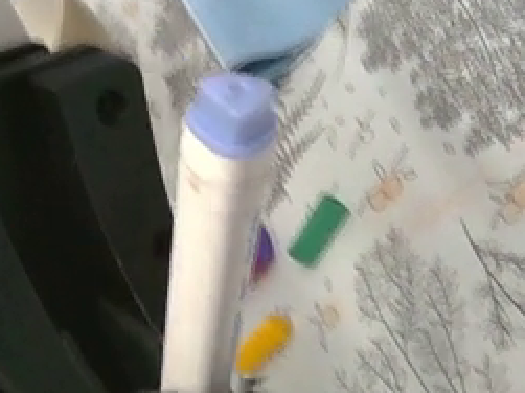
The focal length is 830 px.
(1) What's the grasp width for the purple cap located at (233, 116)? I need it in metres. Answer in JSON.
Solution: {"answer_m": 0.012}
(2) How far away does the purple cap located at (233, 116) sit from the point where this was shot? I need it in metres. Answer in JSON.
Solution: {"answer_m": 0.107}
